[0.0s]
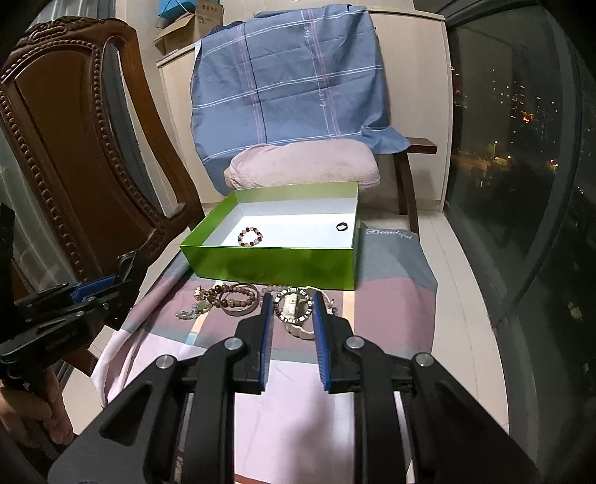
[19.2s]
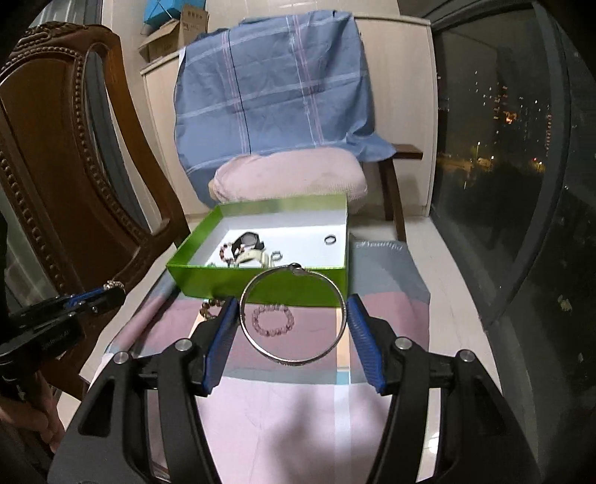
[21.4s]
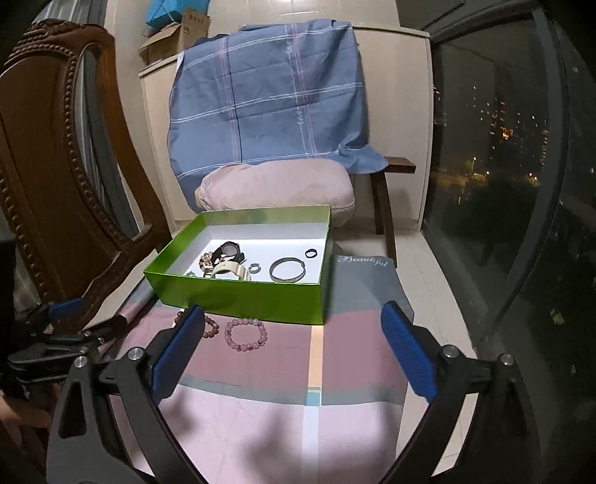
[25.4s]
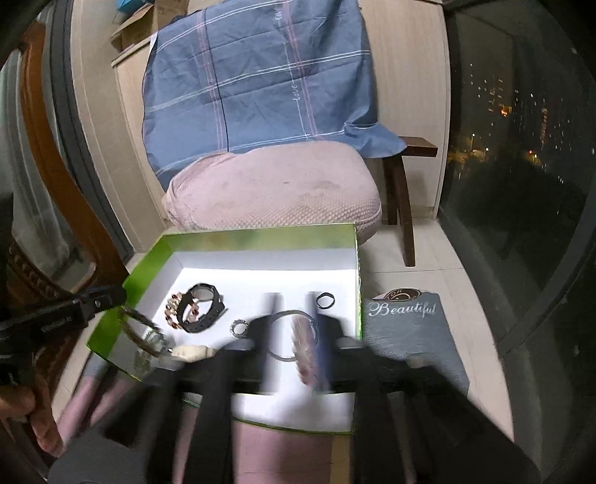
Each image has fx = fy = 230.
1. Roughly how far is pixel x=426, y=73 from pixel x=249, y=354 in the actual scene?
104.3 centimetres
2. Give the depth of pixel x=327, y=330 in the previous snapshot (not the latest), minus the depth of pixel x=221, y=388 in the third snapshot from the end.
5.1 centimetres
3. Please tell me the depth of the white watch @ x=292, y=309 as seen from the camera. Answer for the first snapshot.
25.2 centimetres
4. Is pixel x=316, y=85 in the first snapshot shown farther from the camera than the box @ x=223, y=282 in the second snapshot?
yes
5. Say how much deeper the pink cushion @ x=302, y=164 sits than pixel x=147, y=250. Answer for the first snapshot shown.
20.1 centimetres
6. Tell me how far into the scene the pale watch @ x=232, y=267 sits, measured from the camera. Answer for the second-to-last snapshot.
30.5 centimetres
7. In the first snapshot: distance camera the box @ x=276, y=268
31.0 centimetres
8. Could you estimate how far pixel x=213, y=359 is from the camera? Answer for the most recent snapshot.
7.1 centimetres
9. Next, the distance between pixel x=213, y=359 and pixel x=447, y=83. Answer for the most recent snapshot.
109.9 centimetres
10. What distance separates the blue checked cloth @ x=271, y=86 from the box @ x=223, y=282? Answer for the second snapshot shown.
94.3 centimetres
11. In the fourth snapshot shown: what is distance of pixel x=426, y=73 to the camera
61.2 centimetres
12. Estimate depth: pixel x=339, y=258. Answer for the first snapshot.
27.0 centimetres
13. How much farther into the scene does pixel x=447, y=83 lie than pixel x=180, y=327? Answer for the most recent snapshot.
36.5 centimetres
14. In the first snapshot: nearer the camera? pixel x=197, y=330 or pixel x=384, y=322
pixel x=384, y=322
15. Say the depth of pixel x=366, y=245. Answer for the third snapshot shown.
113.7 centimetres
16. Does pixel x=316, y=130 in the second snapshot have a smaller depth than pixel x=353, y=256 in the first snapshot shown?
no
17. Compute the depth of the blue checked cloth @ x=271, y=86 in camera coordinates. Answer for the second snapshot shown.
86.3 centimetres
